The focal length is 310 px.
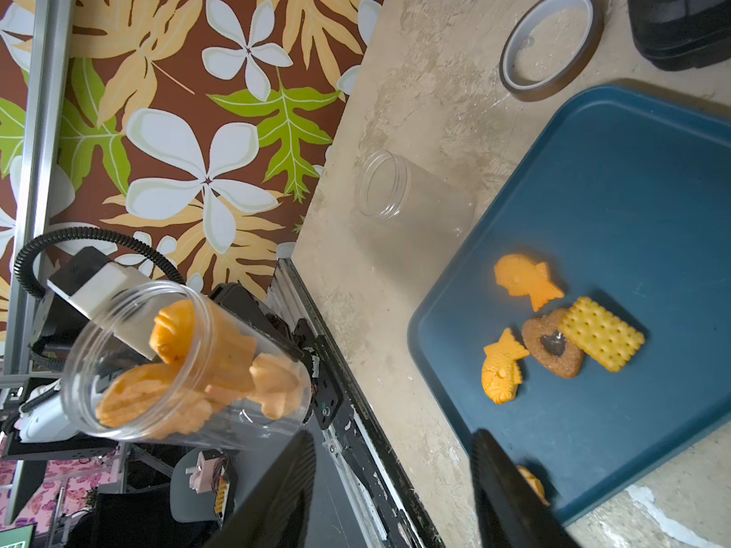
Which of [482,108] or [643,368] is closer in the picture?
[643,368]

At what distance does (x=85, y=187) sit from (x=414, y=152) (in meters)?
0.543

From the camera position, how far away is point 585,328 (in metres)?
0.220

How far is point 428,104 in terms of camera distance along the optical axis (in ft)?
1.390

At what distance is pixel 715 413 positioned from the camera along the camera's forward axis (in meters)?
0.170

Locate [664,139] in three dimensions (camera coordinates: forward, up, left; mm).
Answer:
(208, 92, -220)

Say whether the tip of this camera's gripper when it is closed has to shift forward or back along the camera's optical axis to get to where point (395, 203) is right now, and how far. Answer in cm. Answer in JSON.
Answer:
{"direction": "forward", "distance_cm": 18.1}

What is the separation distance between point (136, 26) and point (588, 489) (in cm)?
75.4

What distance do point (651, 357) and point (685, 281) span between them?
0.053m

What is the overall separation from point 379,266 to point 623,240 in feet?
0.979

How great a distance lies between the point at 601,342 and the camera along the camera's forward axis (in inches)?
8.37

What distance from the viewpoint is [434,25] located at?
43.5 centimetres

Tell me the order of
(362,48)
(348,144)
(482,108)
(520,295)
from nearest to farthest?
1. (520,295)
2. (482,108)
3. (348,144)
4. (362,48)

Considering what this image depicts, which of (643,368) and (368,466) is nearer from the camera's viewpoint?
(643,368)

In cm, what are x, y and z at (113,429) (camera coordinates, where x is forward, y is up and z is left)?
(14.2, -6.3, 10.8)

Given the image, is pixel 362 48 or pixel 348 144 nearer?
pixel 348 144

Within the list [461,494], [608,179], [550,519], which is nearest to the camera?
[550,519]

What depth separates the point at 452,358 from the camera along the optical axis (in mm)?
333

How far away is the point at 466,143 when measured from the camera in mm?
361

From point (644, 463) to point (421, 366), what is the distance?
0.203 meters

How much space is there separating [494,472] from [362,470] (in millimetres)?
412

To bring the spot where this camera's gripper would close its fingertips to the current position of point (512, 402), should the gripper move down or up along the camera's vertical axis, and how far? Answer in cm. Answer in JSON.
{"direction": "down", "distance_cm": 6.0}

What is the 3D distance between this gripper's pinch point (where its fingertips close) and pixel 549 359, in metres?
0.208

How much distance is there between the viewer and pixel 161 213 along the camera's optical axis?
2.016ft

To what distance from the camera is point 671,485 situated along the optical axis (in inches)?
7.30

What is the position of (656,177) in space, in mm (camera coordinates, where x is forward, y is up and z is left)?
(210, 66, -214)

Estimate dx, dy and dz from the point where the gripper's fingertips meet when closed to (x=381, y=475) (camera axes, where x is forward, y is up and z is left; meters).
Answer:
(0.305, -0.193, -0.015)
